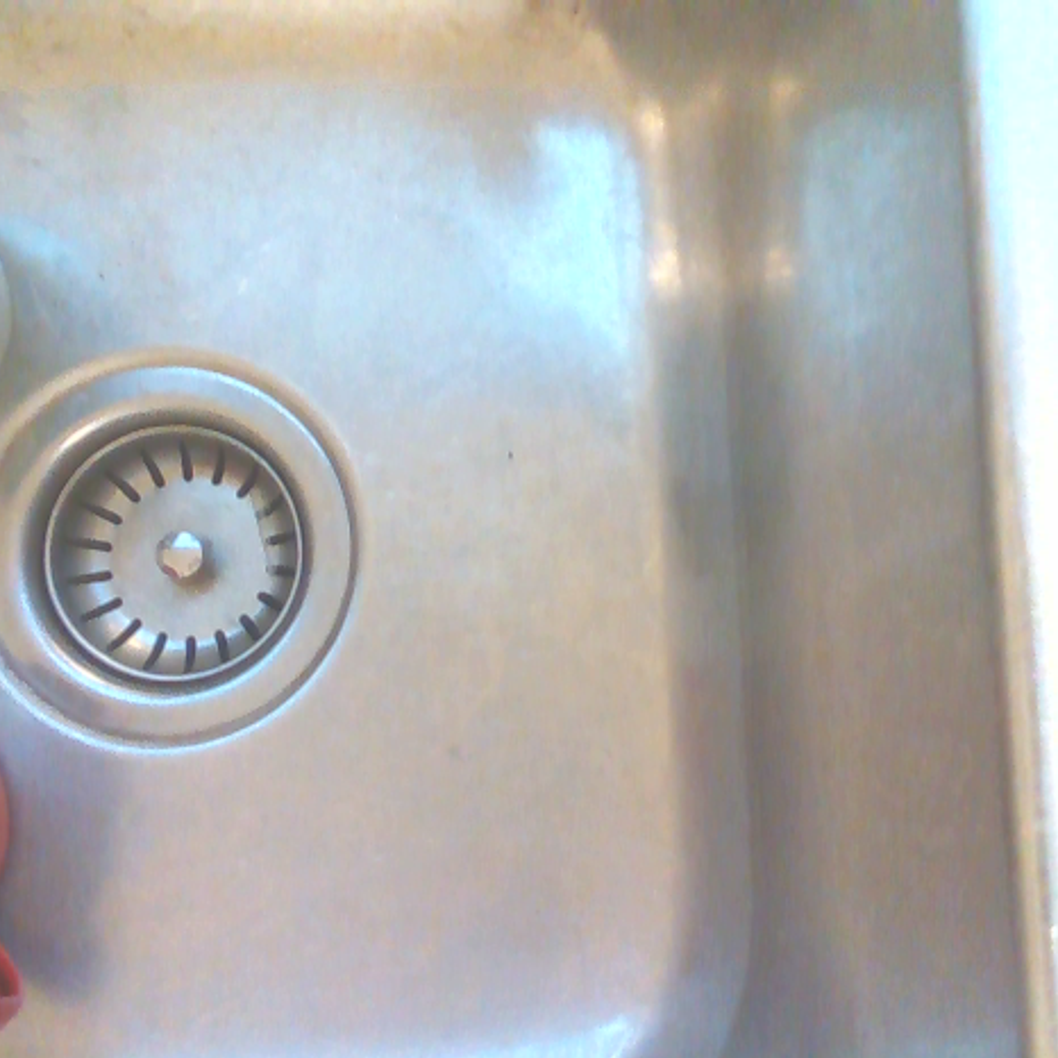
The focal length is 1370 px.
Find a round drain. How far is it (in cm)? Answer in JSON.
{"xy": [171, 555], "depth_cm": 40.7}
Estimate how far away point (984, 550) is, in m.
0.210
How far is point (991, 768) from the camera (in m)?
0.212
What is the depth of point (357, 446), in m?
0.402
